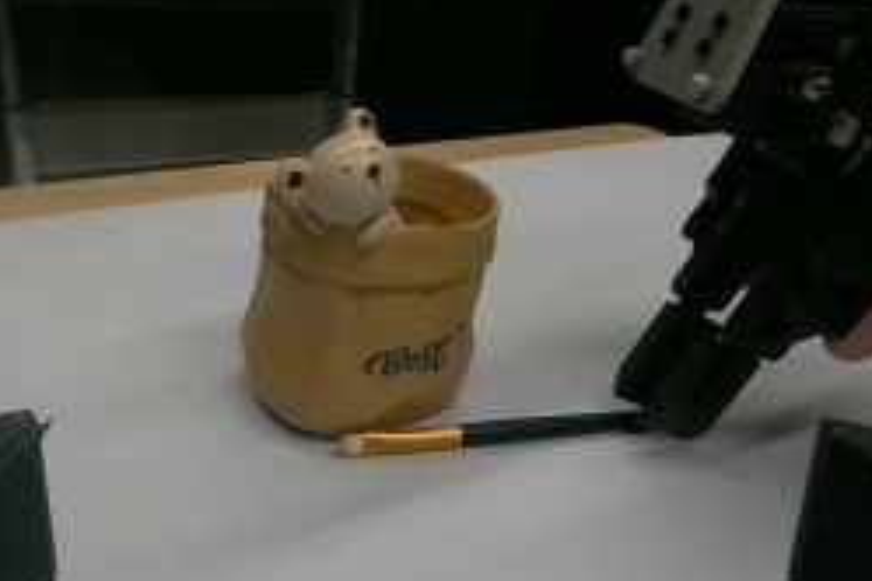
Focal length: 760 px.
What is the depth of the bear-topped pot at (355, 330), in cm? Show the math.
Physical size ≈ 7.4 cm
Edge pixels: (258, 276), (476, 314)
Size in the image = √((476 − 258)² + (314 − 276)²) = 221 px
Depth = focal length × physical size / size in the image = 760 × 7.4 / 221 = 25.4 cm
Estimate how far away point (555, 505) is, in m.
0.246
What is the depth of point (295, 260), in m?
0.233
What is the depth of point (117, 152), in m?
1.690
